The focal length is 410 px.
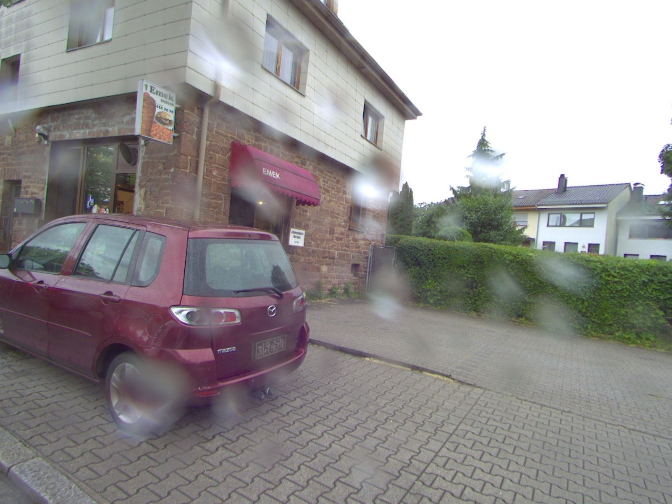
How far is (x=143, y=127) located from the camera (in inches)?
279

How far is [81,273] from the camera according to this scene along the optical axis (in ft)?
11.5

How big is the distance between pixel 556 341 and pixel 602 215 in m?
33.2

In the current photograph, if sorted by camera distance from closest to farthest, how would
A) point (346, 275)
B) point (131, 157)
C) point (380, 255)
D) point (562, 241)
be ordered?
1. point (131, 157)
2. point (346, 275)
3. point (380, 255)
4. point (562, 241)

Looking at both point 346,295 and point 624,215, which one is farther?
point 624,215

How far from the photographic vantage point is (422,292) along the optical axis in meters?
12.9

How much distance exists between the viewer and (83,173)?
9.50m

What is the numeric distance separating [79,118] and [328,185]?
603cm

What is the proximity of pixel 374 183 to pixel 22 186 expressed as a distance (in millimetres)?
9845

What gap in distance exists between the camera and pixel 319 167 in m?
11.5

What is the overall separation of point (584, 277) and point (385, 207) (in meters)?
6.92

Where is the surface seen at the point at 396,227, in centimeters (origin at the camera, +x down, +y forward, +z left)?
(-221, 3974, -585)

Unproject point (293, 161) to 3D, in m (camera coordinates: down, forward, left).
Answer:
(-2.17, 10.40, 1.05)

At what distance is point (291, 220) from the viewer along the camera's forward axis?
10546 millimetres

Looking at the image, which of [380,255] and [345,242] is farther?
[380,255]

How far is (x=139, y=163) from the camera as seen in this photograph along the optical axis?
816 cm

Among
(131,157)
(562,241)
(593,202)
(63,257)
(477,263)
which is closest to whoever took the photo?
(63,257)

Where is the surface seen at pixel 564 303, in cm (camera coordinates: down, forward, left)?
(135, 1098, -617)

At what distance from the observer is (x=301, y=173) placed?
32.1 ft

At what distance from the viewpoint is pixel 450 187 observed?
91.7 feet

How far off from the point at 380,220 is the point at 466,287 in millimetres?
4113

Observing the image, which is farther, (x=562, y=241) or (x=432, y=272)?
(x=562, y=241)

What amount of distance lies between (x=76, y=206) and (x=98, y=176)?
85 cm
